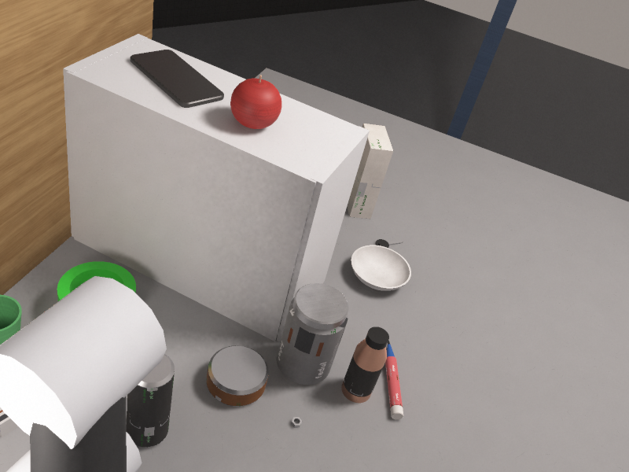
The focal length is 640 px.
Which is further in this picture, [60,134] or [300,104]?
[60,134]

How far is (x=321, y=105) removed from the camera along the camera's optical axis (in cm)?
159.2

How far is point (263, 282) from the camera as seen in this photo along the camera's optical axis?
3.065 feet

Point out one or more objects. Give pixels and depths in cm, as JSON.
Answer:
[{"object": "box", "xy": [370, 172], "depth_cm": 120.5}, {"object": "bottle", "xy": [365, 366], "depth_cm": 88.5}, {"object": "jar", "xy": [312, 333], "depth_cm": 86.6}, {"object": "bowl", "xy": [380, 267], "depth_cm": 116.9}]

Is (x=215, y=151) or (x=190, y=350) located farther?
(x=190, y=350)

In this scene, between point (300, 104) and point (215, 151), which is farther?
point (300, 104)

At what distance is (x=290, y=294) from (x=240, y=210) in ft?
0.479

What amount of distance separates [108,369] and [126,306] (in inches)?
2.14

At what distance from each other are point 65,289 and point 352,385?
43.4 cm

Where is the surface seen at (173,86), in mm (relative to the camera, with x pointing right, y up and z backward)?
(-195, 206, -890)

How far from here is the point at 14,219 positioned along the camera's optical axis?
150.1 centimetres

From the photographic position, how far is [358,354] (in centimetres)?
89.0

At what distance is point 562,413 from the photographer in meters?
1.002

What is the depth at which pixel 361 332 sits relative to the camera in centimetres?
104.5

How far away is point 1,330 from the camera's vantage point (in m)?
0.812

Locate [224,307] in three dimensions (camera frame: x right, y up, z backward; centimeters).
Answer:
(-14.0, -11.2, -100.2)

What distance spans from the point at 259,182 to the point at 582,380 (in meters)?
0.642

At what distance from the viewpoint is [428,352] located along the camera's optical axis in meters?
1.042
